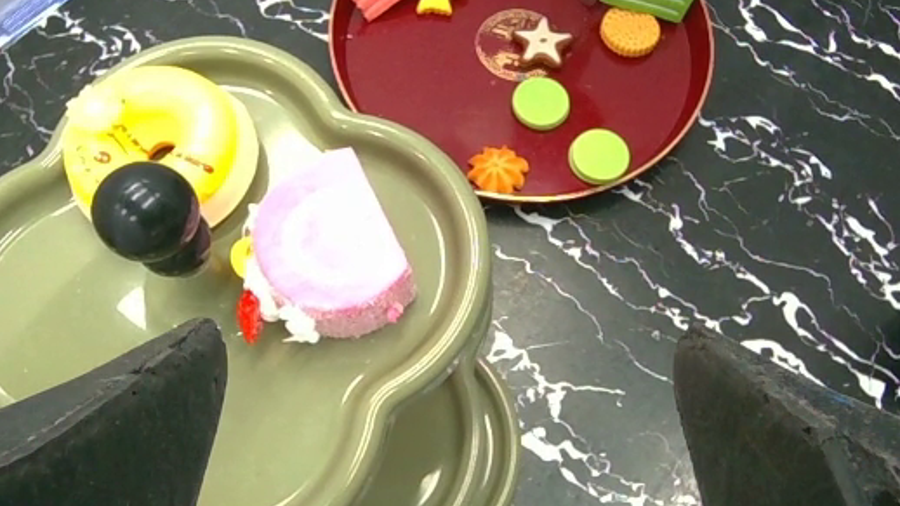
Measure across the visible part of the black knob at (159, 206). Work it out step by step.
Physical size ≈ 2.7 cm
Opposite edges: (135, 260), (176, 172)
Size in pixels = √((176 − 135)² + (260 − 172)²) = 97 px
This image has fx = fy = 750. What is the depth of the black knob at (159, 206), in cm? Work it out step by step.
Distance from the camera = focal length × physical size ÷ size in pixels = 750 × 2.7 ÷ 97 = 20.9 cm
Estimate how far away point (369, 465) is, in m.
0.245
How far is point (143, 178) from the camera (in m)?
0.210
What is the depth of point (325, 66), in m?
0.603
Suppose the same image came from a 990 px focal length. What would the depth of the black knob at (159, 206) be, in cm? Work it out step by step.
Distance from the camera = focal length × physical size ÷ size in pixels = 990 × 2.7 ÷ 97 = 27.6 cm
